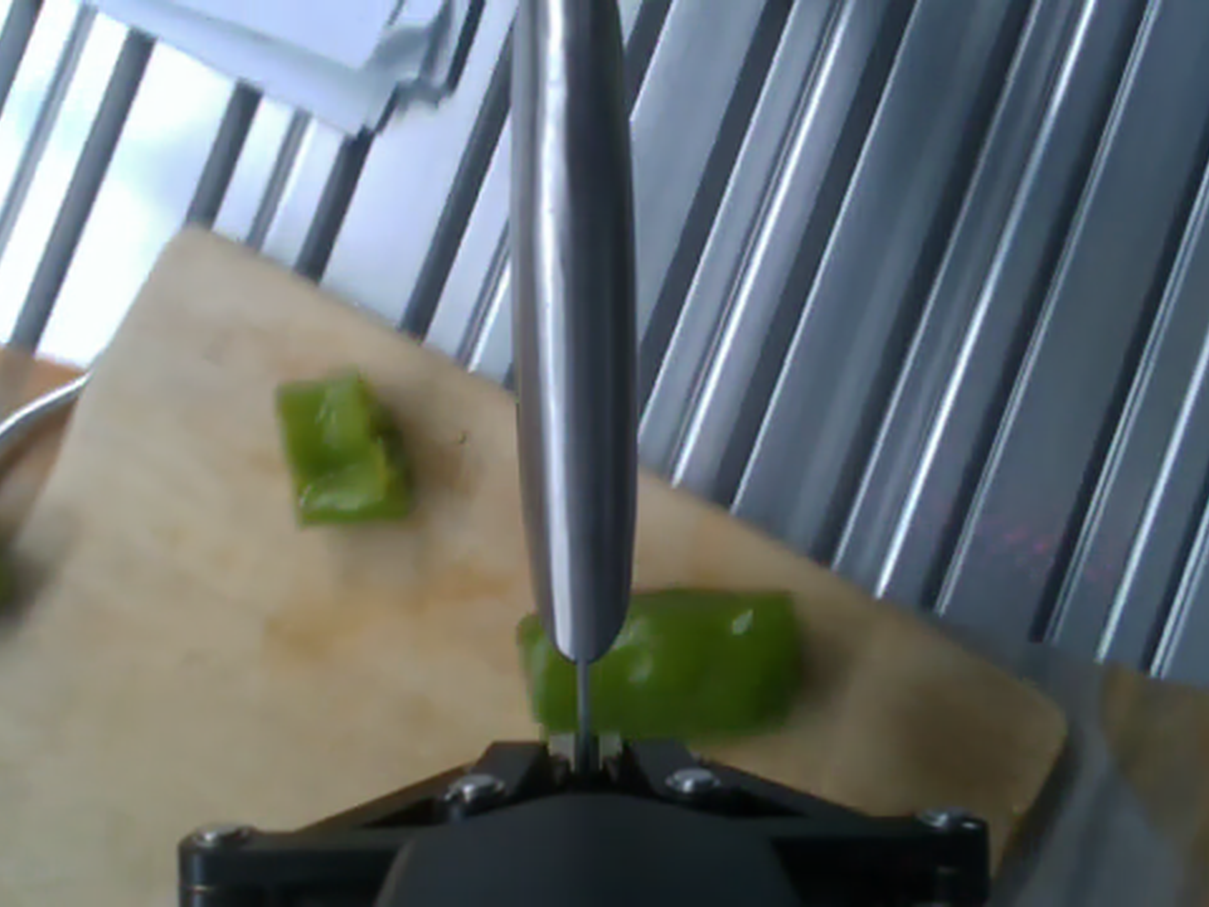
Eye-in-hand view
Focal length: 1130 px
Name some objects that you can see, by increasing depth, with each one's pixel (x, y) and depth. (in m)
green pepper piece: [683, 663], 0.335 m
green pepper piece: [343, 452], 0.343 m

